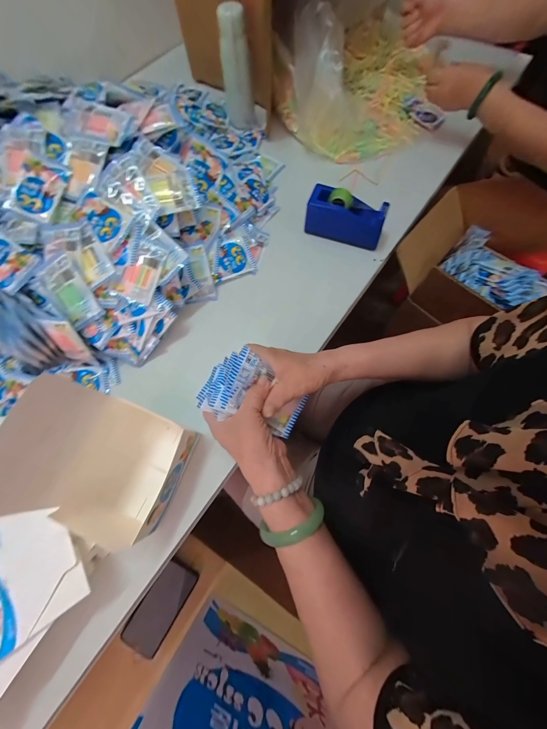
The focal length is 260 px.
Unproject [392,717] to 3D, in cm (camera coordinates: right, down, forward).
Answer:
(8.6, 25.4, 18.9)

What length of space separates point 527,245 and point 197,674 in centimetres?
110.5

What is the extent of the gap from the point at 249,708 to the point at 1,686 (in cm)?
29.0

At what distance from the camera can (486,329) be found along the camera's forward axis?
32.7cm

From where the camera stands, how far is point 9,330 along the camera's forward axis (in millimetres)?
381

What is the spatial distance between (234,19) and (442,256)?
0.656 m

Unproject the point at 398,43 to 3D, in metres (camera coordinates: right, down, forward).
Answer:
(0.309, -0.796, 0.650)

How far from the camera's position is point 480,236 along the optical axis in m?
0.611

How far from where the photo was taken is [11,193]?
39.5 cm

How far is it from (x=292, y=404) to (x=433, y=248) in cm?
59.1

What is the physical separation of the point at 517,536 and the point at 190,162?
63.8cm

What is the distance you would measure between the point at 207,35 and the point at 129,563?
3.650 ft

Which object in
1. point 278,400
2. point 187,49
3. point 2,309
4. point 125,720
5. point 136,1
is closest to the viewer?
point 278,400

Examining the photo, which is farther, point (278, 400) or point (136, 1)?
point (136, 1)

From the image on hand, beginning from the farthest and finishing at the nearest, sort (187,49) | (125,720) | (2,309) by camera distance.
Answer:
(187,49), (125,720), (2,309)

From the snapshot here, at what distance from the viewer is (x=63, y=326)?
379 millimetres

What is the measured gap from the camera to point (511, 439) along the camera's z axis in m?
0.198

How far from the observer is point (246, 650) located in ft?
1.433

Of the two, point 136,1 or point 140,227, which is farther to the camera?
point 136,1

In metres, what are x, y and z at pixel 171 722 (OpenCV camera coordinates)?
(-0.112, 0.392, 0.287)

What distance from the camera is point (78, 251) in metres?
0.390

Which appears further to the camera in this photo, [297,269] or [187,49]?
[187,49]

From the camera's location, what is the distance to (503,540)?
174mm
